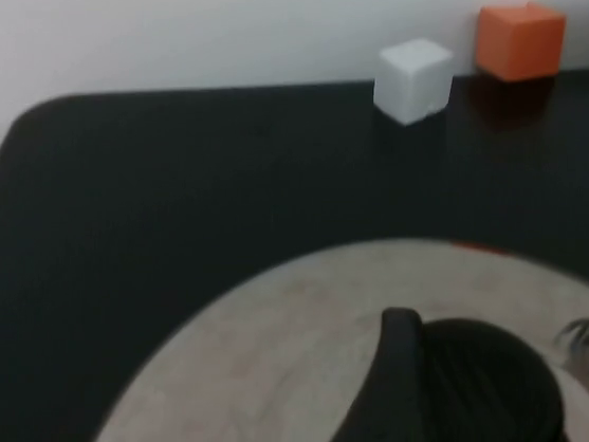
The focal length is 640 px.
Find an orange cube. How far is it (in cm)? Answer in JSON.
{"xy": [520, 39], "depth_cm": 36.2}
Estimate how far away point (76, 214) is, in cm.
27.6
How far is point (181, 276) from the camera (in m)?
0.244
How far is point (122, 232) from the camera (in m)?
0.267
